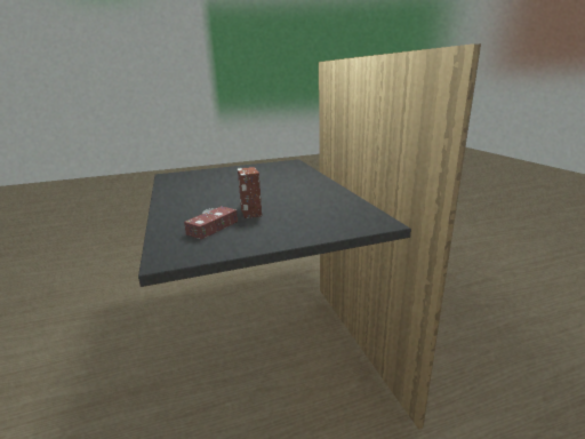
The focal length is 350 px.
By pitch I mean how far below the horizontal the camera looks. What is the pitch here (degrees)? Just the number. 22
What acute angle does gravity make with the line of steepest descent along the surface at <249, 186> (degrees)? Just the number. 0
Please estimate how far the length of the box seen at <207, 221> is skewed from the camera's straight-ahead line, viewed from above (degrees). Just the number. 35
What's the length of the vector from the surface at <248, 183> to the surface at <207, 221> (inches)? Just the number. 6.8
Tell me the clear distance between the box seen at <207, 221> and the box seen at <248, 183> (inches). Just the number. 1.2
